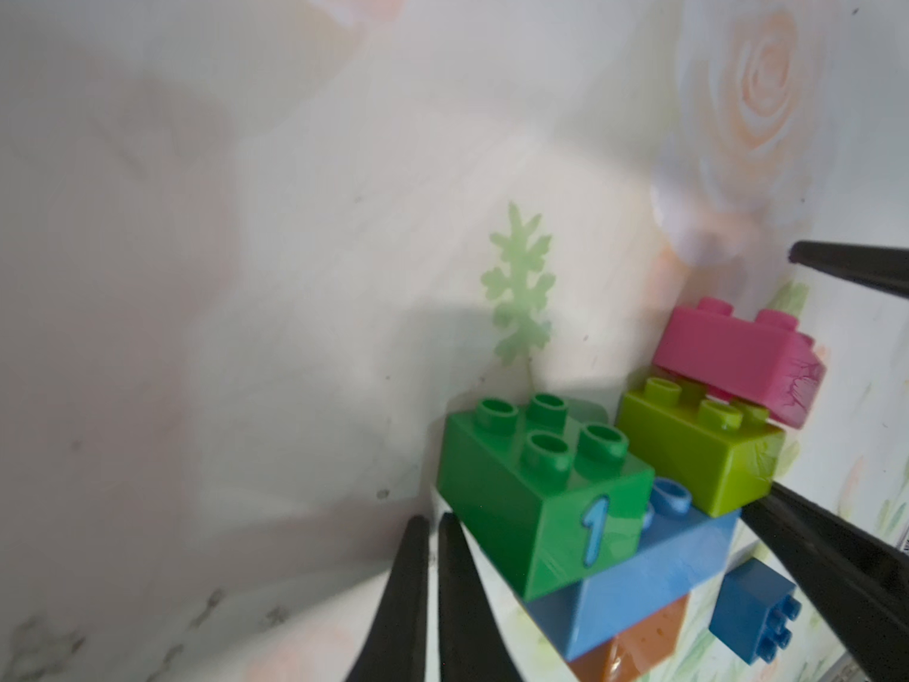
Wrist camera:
the lego near (x=542, y=481)_width - 3.7 cm
the lego near (x=542, y=481)/the green brick near (x=710, y=444) closer to camera - the lego
